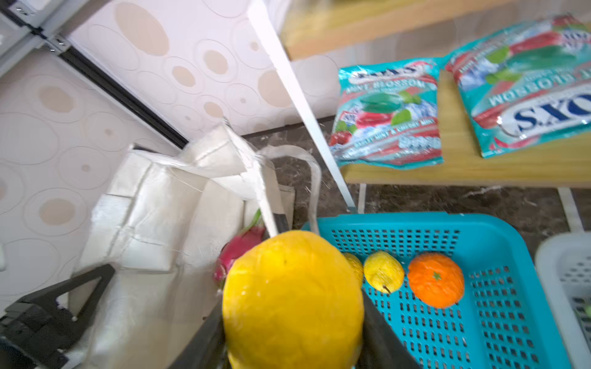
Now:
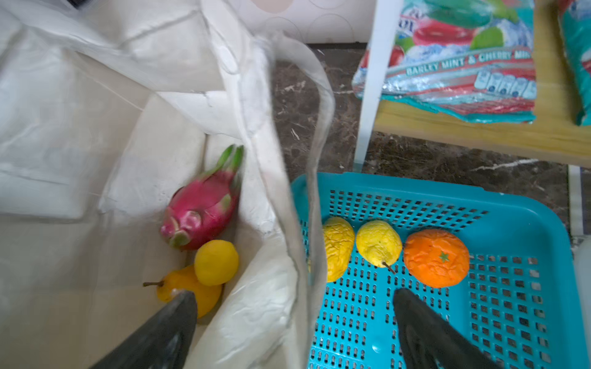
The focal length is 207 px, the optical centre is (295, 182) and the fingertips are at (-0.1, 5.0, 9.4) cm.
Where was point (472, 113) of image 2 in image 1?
[404, 163]
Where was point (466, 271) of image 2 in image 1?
[461, 287]
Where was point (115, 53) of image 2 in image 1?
[190, 167]
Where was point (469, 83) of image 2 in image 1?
[396, 145]
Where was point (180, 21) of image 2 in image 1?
[221, 147]
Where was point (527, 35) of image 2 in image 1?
[429, 109]
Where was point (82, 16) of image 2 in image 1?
[178, 158]
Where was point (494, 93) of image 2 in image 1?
[414, 149]
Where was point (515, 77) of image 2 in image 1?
[423, 137]
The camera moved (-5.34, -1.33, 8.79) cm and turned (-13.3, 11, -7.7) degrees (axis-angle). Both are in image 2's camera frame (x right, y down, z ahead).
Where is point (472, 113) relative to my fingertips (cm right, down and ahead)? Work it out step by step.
In image 1: (404, 163)
Lens distortion: small
Corrected for the turn = (404, 163) rotated by (13.3, -11, 7.7) degrees = (365, 128)
Shift in x = 365 − 472 = -107 px
Pixels from centre = 365 − 295 = 70 px
Depth = (focal length × move right − pixels from centre × move ahead) / shift = (207 × (-5.34) − 70 × 8.79) / (-107) = (-1105.38 − 615.3) / (-107) = -1720.68 / (-107) = 16.1 cm
Right of the camera ≈ 13.9 cm
Down from the camera ≈ -5.1 cm
Offset = (right, down, depth) − fingertips = (13.9, -5.1, 16.1) − (-0.1, 5.0, 9.4) = (14.0, -10.1, 6.7) cm
Is that point where the fingertips would close? no
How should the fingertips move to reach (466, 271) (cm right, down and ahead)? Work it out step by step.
In image 1: (461, 287)
Lens distortion: small
Corrected for the turn = (461, 287) rotated by (13.3, -11, 7.7) degrees = (384, 239)
Shift in x = 384 − 466 = -82 px
Pixels from centre = 384 − 295 = 89 px
Depth = (focal length × move right − pixels from centre × move ahead) / shift = (207 × (-5.34) − 89 × 8.79) / (-82) = (-1105.38 − 782.31) / (-82) = -1887.69 / (-82) = 23.0 cm
Right of the camera ≈ 19.1 cm
Down from the camera ≈ 9.3 cm
Offset = (right, down, depth) − fingertips = (19.1, 9.3, 23.0) − (-0.1, 5.0, 9.4) = (19.2, 4.3, 13.6) cm
Is that point where the fingertips would close? no
